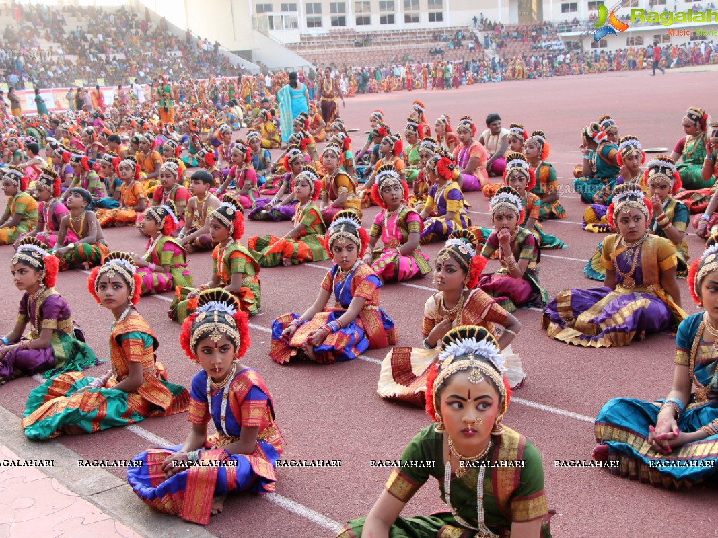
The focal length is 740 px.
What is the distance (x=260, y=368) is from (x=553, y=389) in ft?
8.53

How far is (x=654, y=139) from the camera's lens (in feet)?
60.1

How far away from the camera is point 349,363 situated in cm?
678

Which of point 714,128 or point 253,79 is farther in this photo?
point 253,79

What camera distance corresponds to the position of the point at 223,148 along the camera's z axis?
19798 millimetres

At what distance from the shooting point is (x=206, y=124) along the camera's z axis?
26.2m

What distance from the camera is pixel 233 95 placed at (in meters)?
37.1

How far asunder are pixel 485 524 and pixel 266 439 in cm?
182

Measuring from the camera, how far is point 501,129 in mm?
15055

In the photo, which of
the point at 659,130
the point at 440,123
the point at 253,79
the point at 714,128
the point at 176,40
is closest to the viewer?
the point at 714,128

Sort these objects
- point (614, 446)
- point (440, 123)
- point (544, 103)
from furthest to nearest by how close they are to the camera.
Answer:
point (544, 103) > point (440, 123) > point (614, 446)

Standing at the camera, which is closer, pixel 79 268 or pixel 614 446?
pixel 614 446

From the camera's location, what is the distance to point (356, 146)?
22.5 m

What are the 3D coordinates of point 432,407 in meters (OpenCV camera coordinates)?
(0.33, 0.62, 3.31)

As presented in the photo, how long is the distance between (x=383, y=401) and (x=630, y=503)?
2.16 m

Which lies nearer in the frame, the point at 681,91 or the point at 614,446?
the point at 614,446

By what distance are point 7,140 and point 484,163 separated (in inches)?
560

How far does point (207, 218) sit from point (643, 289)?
249 inches

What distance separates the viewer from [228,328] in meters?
4.40

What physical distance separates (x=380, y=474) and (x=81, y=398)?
236 cm

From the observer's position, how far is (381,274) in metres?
9.05

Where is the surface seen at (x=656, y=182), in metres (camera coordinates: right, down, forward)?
(3.15, -0.92, 7.91)

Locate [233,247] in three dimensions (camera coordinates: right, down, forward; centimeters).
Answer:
(-132, -23, 779)
